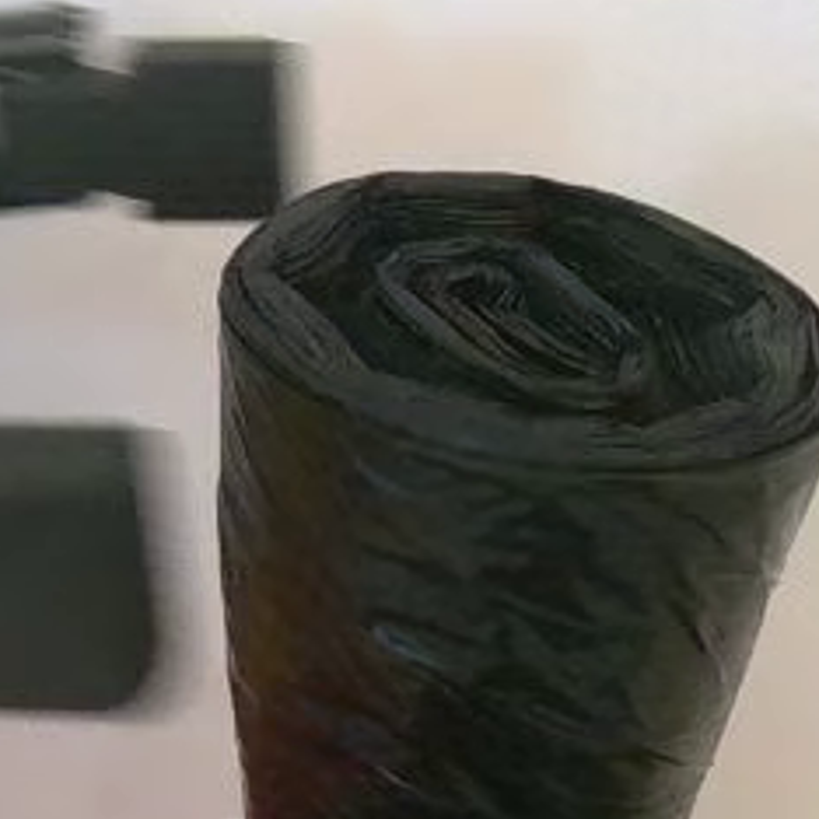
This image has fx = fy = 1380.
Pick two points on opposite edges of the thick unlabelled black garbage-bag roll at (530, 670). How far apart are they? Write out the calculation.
True size ≈ 4.1 cm
Edge pixels: (232, 670), (743, 670)
Size in the image = 743 - 232 = 511 px
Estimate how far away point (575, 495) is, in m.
0.09
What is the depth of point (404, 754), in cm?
10.5
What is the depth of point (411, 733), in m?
0.10
